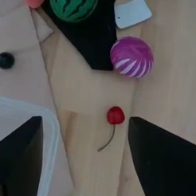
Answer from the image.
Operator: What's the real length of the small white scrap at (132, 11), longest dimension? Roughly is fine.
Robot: Approximately 5 centimeters.
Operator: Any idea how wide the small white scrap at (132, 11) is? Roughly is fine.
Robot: Approximately 3 centimeters.
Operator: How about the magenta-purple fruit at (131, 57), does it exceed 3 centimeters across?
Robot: Yes.
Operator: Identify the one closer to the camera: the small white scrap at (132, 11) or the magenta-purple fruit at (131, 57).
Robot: The magenta-purple fruit.
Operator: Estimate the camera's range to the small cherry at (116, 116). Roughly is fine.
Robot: Approximately 33 centimeters.
